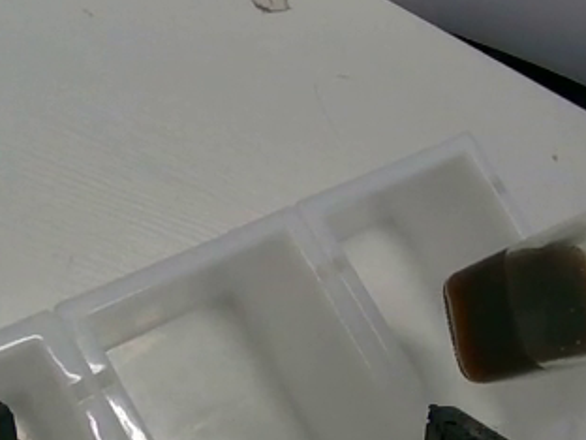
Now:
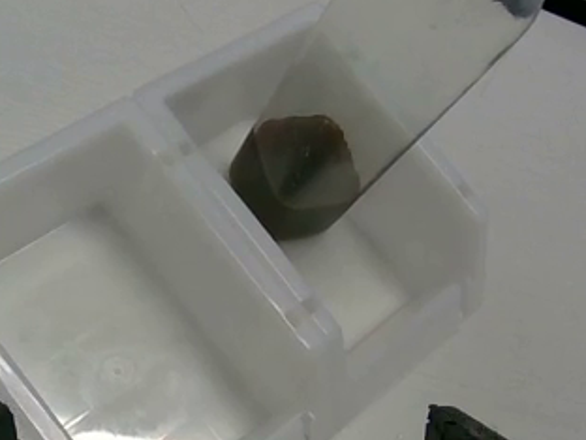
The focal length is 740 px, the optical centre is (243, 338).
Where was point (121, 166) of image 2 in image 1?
[269, 268]
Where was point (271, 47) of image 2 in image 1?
[423, 172]
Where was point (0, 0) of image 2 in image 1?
[158, 83]
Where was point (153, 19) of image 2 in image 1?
[295, 117]
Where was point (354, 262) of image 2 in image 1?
[460, 380]
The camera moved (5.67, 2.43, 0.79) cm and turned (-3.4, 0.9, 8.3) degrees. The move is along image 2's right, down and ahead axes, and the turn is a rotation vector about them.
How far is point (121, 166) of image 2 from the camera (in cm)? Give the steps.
In image 1: (269, 268)
Lens distortion: small
Without the rotation = (269, 268) rotated by (3.4, -0.9, -8.3) degrees = (244, 221)
Disparity in x = 244 - 121 = 123 px
Pixels from centre = 244 - 243 = 1 px
Depth = (focal length × move right - pixels from centre × move ahead) / disparity = (740 × 5.67 - 1 × 0.79) / 123 = (4195.8 - 0.79) / 123 = 4195.01 / 123 = 34.1 cm
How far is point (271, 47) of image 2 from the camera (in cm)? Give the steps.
In image 1: (423, 172)
Lens distortion: small
Without the rotation = (423, 172) rotated by (3.4, -0.9, -8.3) degrees = (384, 102)
Disparity in x = 384 - 271 = 113 px
Pixels from centre = 384 - 243 = 141 px
Depth = (focal length × move right - pixels from centre × move ahead) / disparity = (740 × 5.67 - 141 × 0.79) / 113 = (4195.8 - 111.39) / 113 = 4084.41 / 113 = 36.1 cm
